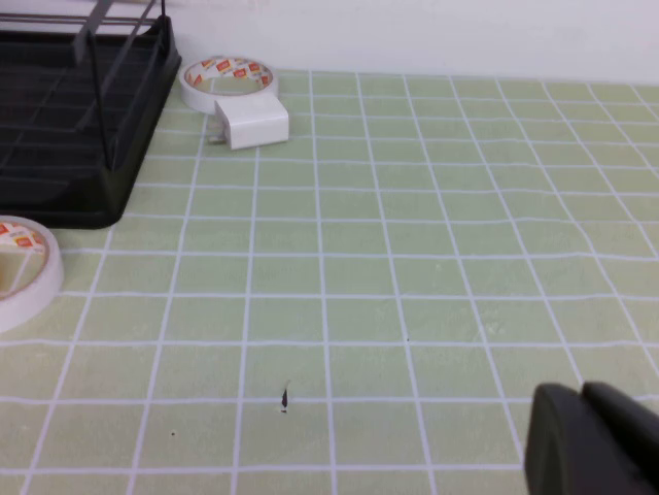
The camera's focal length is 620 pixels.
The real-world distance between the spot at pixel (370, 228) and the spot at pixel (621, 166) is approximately 0.26 m.
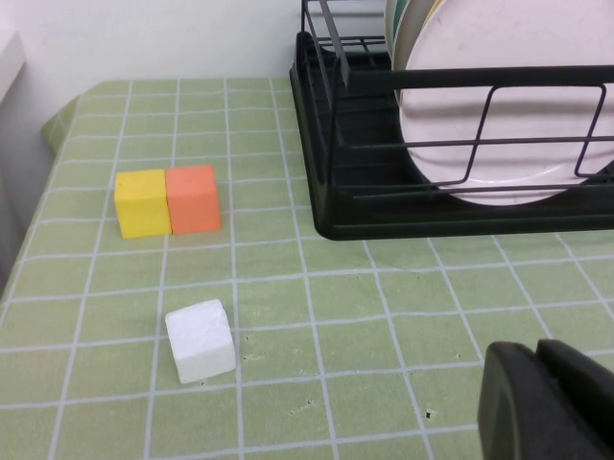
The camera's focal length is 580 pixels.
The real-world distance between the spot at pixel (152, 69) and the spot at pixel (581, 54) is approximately 0.45 m.
